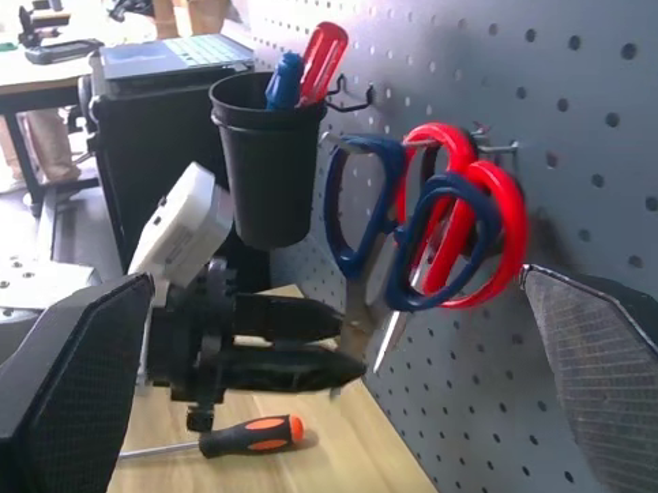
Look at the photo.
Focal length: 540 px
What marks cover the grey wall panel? Holes
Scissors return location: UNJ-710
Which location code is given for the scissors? UNJ-710
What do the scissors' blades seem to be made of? They seem to be made of metal.
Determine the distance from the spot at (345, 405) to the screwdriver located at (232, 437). approximately 107 mm
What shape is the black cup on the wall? It is a round cup, slightly narrower at the bottom.
